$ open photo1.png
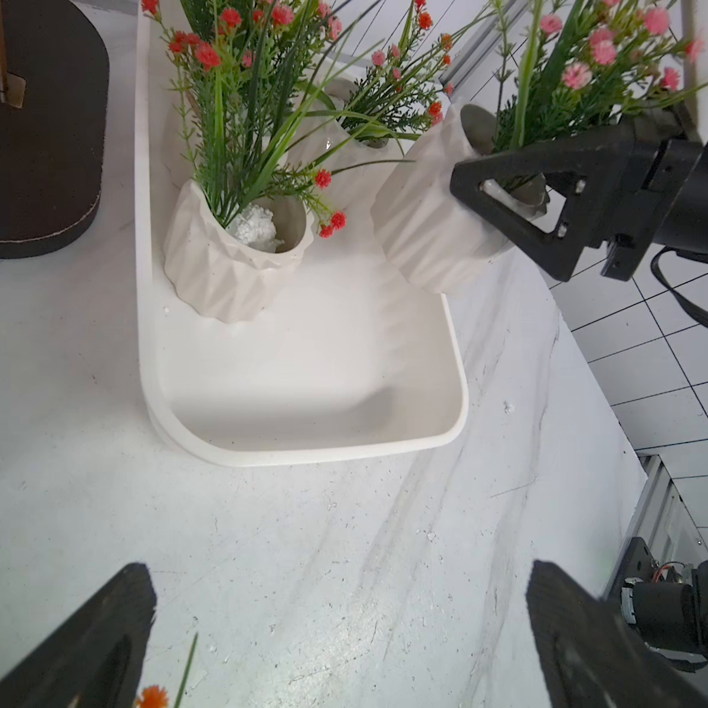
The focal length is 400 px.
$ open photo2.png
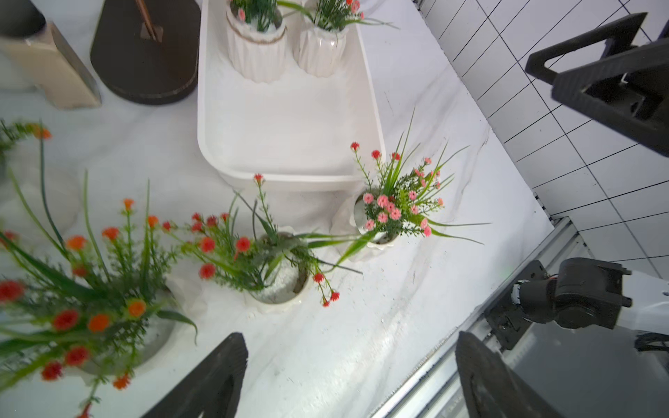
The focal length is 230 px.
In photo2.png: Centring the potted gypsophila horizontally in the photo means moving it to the right.
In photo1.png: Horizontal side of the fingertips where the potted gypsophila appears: right
